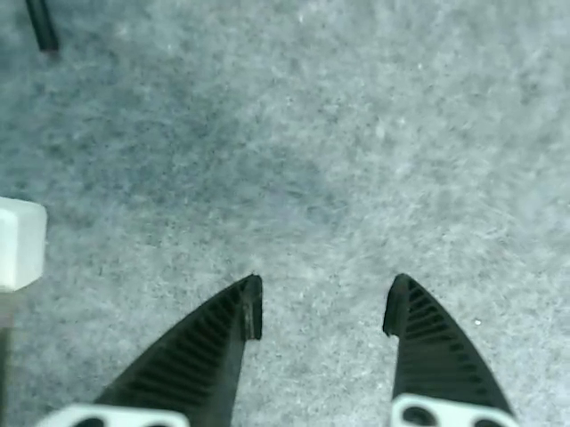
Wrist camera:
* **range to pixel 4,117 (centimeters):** 13.7
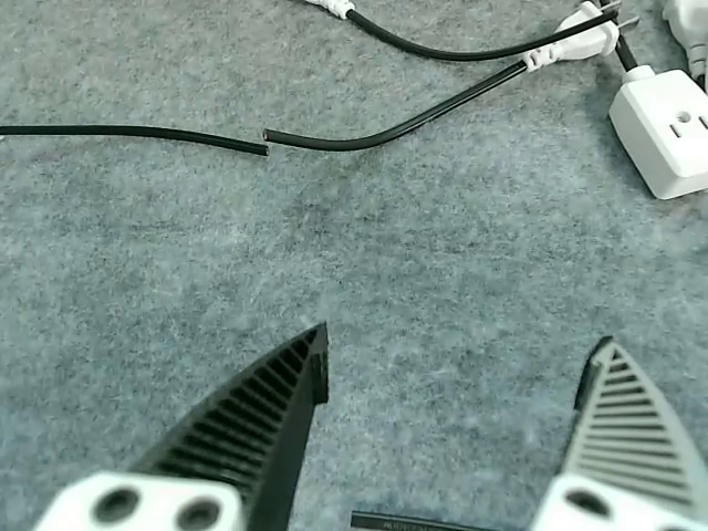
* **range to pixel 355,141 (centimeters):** 21.4
